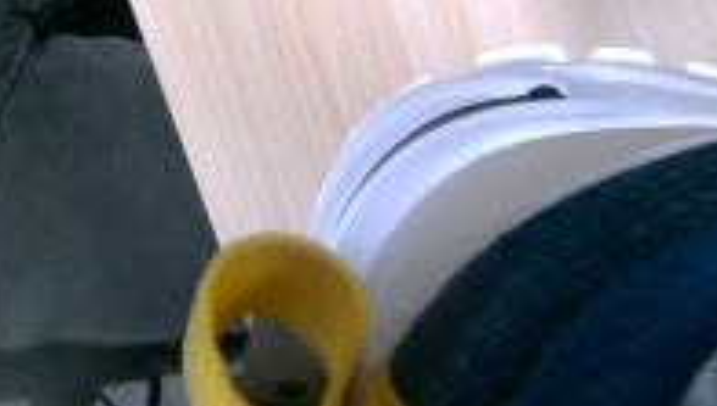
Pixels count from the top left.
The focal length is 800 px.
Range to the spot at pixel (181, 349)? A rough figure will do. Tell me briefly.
About 55 cm from the camera.
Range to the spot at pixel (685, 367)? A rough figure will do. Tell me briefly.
About 7 cm from the camera.
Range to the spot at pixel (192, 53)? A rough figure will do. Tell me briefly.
About 36 cm from the camera.
